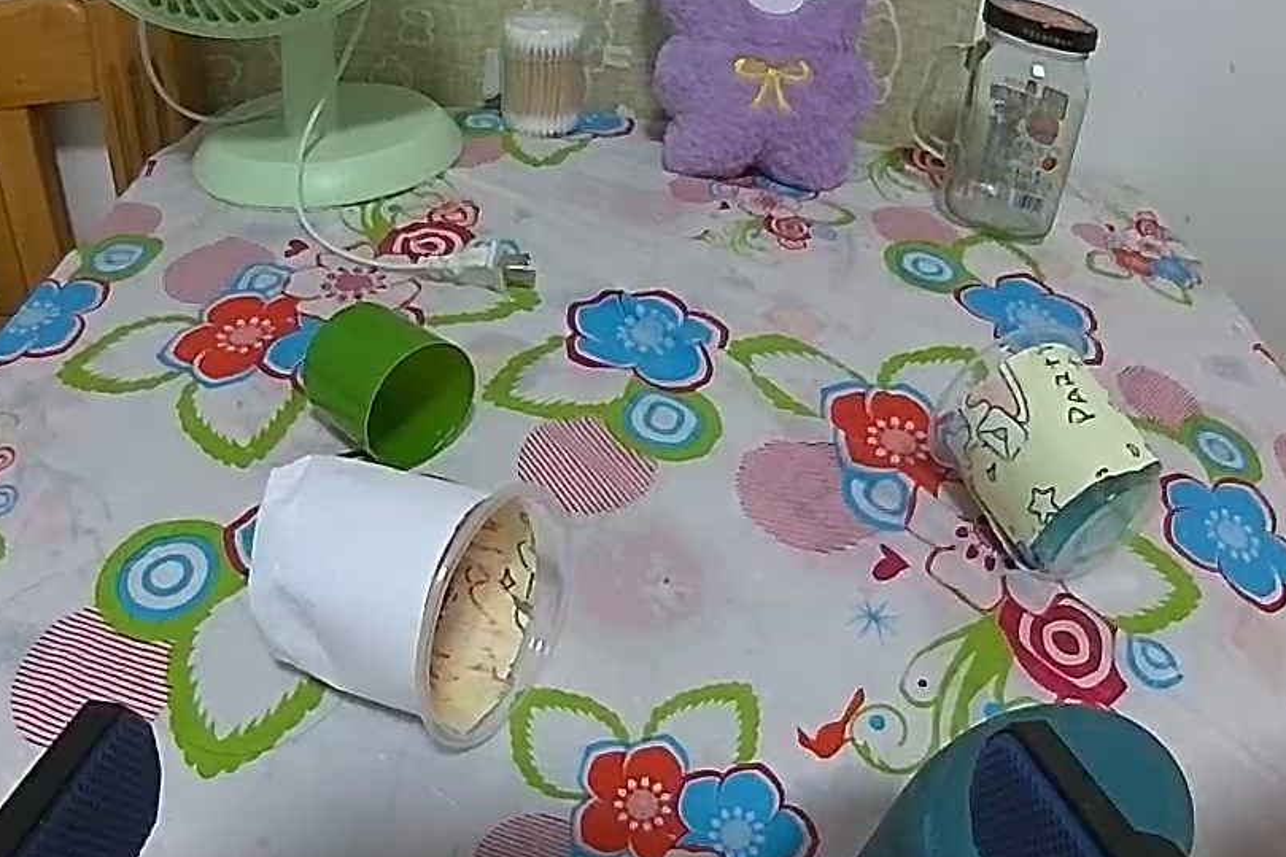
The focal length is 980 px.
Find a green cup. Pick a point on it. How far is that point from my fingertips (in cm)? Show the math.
Where the fingertips would meet: pixel (557, 688), depth ≈ 13.1 cm
Green cup: pixel (358, 388), depth ≈ 35.2 cm
Ahead = object depth - fingertip depth = 35.2 - 13.1 = 22.1 cm
Right of the fingertips ≈ -7.3 cm
Down from the fingertips ≈ -5.1 cm
Straight-line distance = √(ahead² + right² + down²) = √(22.1² + (-7.3)² + (-5.1)²) = 23.8 cm
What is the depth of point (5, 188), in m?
0.703
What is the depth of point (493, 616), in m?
0.310
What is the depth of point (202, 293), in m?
0.476
